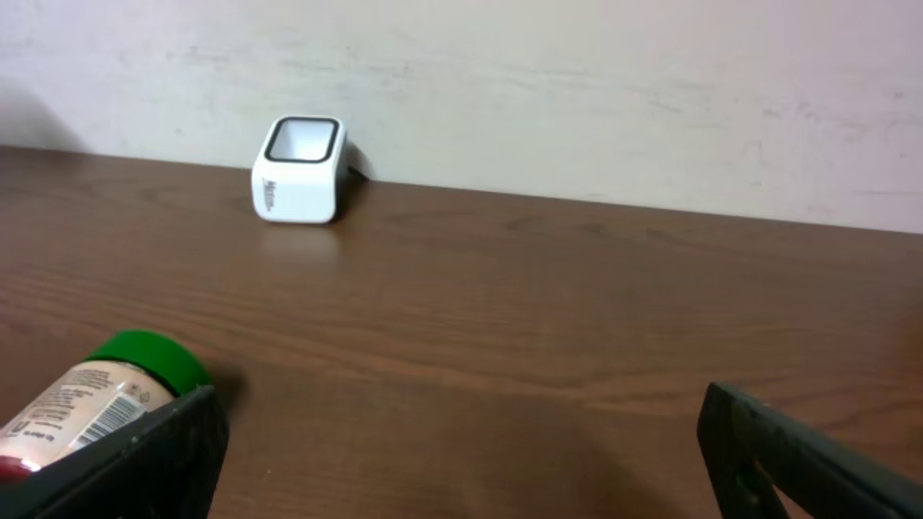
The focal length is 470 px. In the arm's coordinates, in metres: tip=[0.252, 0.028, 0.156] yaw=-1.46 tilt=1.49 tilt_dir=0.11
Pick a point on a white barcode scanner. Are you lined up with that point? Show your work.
White barcode scanner: at (299, 167)
Where the gripper would land if lowered vertically: below the image
Error right in the image ~ -0.164 m
Error up in the image ~ 0.399 m
Image right, in the arm's axes = (cos(yaw), sin(yaw)) = (cos(-1.46), sin(-1.46)) = (0.111, -0.994)
Image up, in the arm's axes = (-sin(yaw), cos(yaw)) = (0.994, 0.111)
Move = error right * image right + error up * image up = -0.164 * (0.111, -0.994) + 0.399 * (0.994, 0.111) = (0.378, 0.207) m
New position = tip + move = (0.252, 0.028) + (0.378, 0.207) = (0.630, 0.235) m
Length of the move = sqrt(0.378**2 + 0.207**2) = 0.431 m
Lined up (within 0.02 m)? 0.431 >= 0.02, so no
